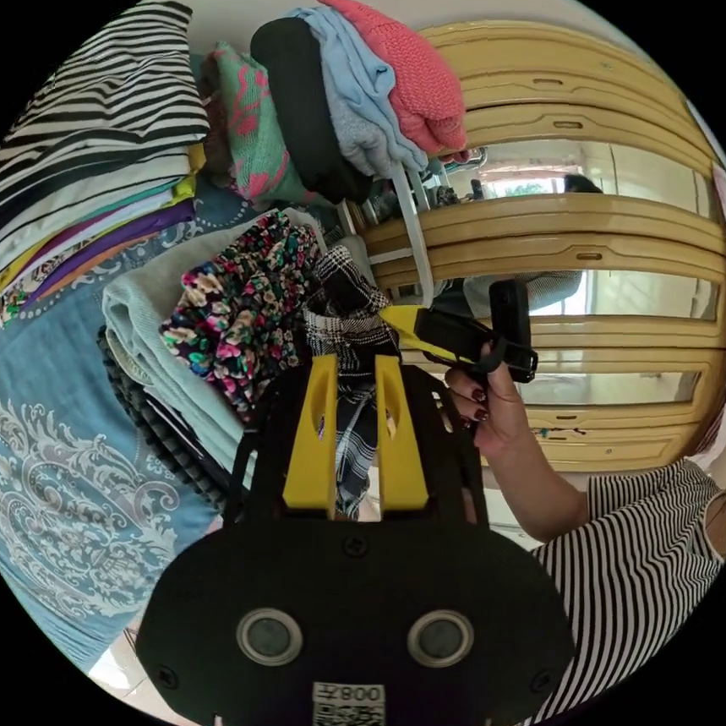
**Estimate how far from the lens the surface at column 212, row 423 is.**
Its depth is about 158 millimeters.

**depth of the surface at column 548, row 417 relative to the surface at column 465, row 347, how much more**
It's 780 millimeters deeper.

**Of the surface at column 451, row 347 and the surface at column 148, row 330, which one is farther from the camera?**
It's the surface at column 451, row 347.

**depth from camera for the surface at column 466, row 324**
Maybe 191 millimeters.

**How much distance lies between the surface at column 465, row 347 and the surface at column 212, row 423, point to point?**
Estimated: 214 millimeters.

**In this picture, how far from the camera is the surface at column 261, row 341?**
It's about 171 millimeters away.

